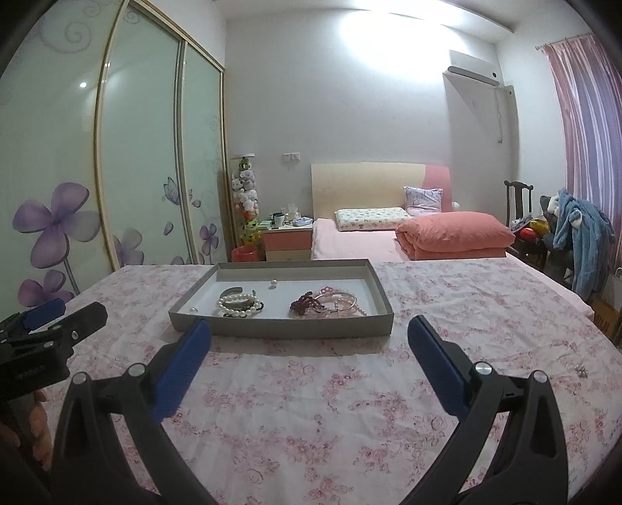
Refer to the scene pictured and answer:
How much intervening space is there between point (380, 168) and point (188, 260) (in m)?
1.910

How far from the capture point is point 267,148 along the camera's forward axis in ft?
7.268

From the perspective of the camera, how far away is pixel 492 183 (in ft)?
7.048

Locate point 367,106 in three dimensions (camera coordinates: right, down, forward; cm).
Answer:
(58.0, -148.1, 203.4)

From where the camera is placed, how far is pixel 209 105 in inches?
70.47

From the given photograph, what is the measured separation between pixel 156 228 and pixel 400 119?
7.810ft

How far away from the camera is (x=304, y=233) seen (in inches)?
83.19

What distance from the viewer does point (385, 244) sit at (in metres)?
1.576

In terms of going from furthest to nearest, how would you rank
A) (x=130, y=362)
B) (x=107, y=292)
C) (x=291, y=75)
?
(x=291, y=75)
(x=107, y=292)
(x=130, y=362)

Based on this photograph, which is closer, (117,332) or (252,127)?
(117,332)

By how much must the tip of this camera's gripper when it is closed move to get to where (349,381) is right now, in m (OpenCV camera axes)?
(0.041, 0.101, 0.099)

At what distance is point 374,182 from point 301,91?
1200 millimetres

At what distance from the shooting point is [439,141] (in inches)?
82.01

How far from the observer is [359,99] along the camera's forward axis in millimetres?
2015

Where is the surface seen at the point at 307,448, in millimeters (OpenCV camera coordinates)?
(-2, 166, 153)

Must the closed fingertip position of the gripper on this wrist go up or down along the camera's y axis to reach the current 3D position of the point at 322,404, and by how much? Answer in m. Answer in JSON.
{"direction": "down", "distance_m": 0.112}

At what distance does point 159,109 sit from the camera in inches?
44.06

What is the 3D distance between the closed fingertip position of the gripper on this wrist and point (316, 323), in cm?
16.9

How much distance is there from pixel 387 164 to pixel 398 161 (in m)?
0.149

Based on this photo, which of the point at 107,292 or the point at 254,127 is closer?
the point at 107,292

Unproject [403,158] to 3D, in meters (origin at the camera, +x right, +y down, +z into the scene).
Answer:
(0.956, -0.967, 2.173)

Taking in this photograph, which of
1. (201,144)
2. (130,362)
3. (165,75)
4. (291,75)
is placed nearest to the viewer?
(130,362)

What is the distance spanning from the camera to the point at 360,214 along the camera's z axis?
2071 millimetres

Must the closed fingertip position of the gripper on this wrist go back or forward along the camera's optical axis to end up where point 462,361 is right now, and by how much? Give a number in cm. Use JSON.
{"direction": "back", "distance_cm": 6.1}

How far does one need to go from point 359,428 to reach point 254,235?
2201mm

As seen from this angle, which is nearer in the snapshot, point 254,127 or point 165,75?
point 165,75

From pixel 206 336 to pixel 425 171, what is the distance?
2.536 m
